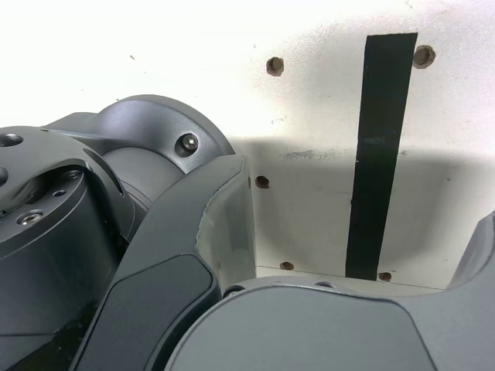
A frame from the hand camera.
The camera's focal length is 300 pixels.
The straight black strip @ column 389, row 53 is roughly 19 mm across.
In this image, the depth of the straight black strip @ column 389, row 53 is roughly 132 mm.
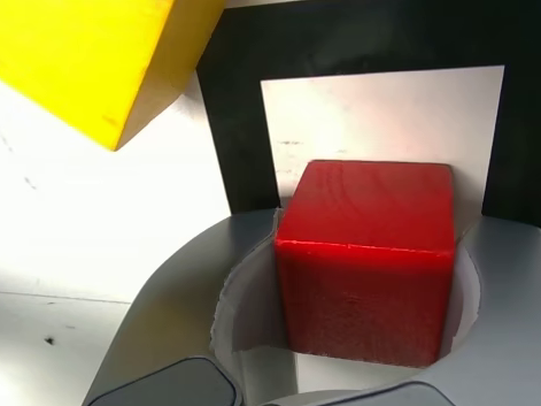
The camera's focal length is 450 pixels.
The small solid red cube @ column 365, row 235 is roughly 39 mm across.
In this image, the depth of the small solid red cube @ column 365, row 235 is roughly 101 mm.
